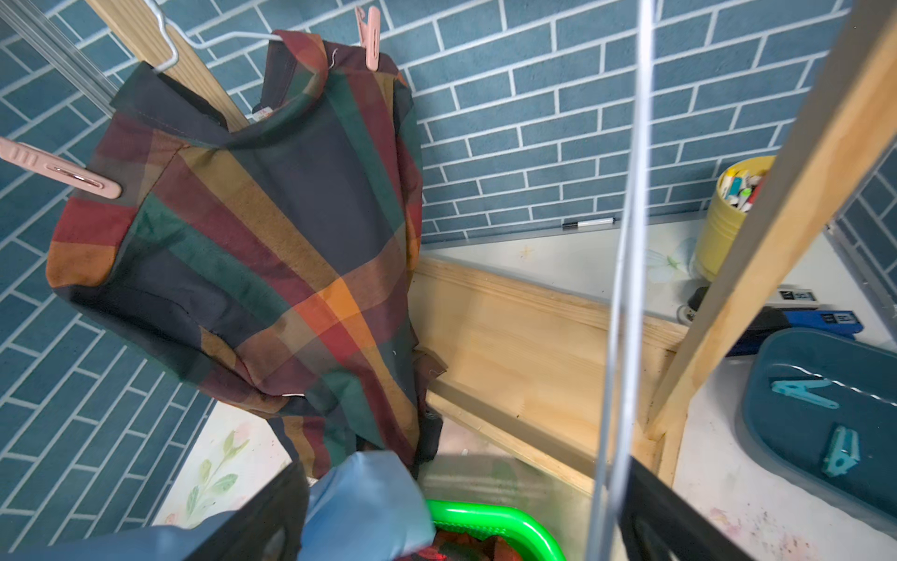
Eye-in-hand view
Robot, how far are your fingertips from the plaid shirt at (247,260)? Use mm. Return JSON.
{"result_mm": 332}
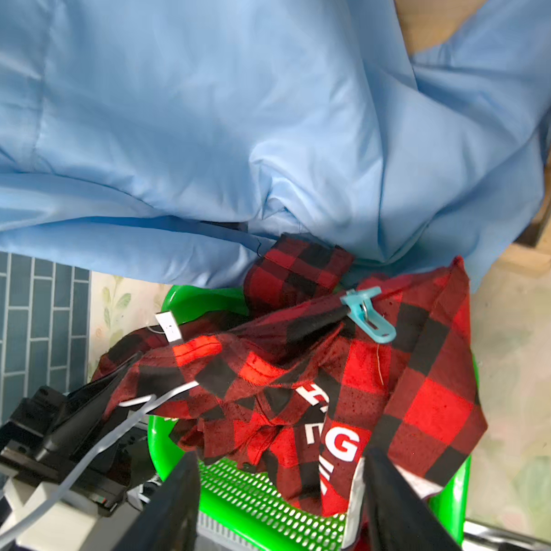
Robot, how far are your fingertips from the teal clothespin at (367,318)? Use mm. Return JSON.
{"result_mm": 124}
